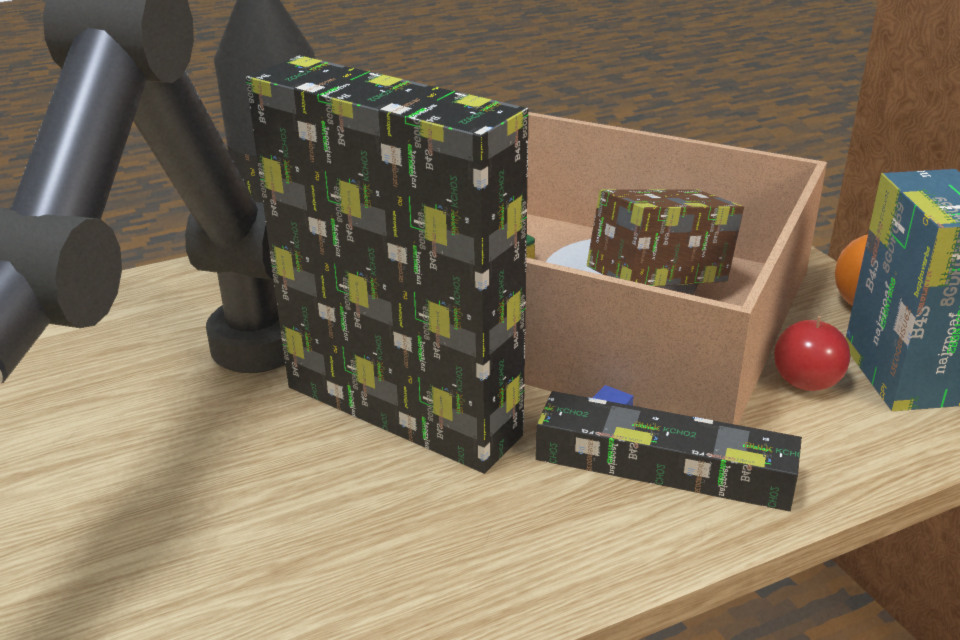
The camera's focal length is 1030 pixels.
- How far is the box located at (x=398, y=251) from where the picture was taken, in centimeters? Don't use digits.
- seventy-three centimetres
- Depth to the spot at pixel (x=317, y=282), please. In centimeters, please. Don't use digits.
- seventy-nine centimetres
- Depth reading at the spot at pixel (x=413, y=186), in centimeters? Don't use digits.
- sixty-nine centimetres
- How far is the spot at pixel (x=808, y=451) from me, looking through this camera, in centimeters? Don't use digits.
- eighty-one centimetres
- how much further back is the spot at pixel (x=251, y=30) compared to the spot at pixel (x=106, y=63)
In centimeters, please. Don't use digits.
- twenty-four centimetres
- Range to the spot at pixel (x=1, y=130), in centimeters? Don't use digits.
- three hundred thirty-nine centimetres
